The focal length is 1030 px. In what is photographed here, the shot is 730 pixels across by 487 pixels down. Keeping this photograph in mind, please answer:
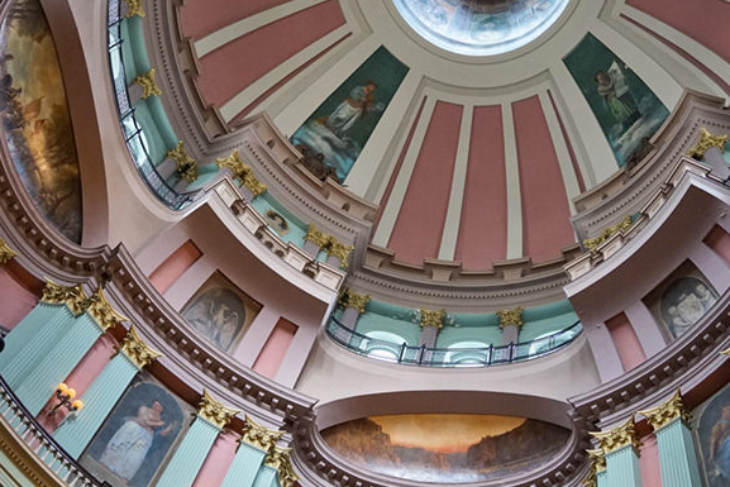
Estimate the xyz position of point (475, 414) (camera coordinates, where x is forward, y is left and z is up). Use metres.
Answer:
(27.96, -3.00, -4.68)

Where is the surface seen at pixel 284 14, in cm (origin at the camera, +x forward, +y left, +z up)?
(3602, 283, 785)

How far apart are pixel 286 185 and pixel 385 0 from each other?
9.04 m

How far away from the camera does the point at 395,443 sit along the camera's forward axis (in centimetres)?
2756

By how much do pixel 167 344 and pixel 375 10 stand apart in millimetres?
17527

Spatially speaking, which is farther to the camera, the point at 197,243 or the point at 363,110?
the point at 363,110

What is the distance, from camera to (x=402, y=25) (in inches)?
1503

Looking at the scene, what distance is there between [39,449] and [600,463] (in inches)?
483

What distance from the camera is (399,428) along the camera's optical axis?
27.9 meters

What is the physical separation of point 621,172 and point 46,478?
834 inches

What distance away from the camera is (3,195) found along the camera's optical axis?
23.0m

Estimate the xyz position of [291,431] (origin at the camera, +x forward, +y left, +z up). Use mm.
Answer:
(25443, 1849, -4740)

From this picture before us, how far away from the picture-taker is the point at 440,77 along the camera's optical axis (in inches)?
1497

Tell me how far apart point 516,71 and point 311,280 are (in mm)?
12985

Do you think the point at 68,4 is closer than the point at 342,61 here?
Yes

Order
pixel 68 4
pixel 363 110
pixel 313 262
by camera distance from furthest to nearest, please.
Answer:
pixel 363 110 → pixel 313 262 → pixel 68 4

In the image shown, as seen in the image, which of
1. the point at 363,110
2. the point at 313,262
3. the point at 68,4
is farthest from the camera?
the point at 363,110

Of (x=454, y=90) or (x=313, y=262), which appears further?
(x=454, y=90)

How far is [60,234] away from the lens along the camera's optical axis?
24.0 meters

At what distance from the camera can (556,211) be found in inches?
1367

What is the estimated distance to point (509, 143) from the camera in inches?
1458

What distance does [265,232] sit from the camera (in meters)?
29.5

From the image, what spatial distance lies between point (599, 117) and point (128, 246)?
17401 mm
